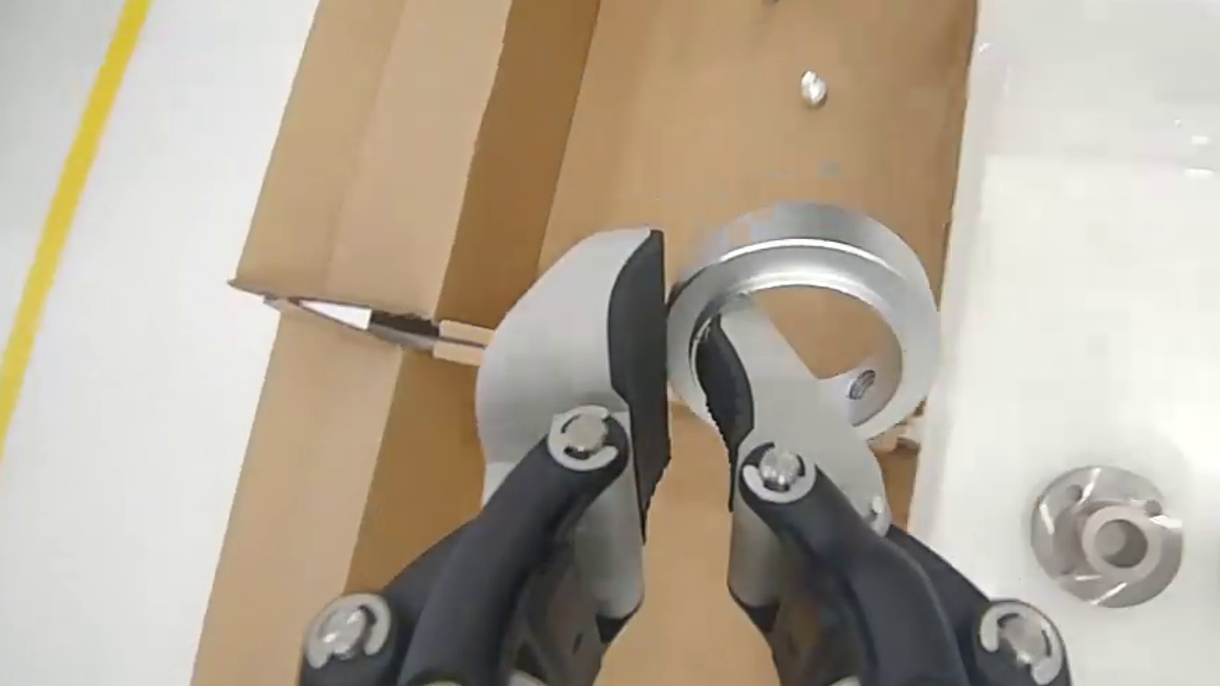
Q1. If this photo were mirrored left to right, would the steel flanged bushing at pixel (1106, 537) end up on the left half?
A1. yes

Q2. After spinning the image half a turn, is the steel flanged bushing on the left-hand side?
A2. yes

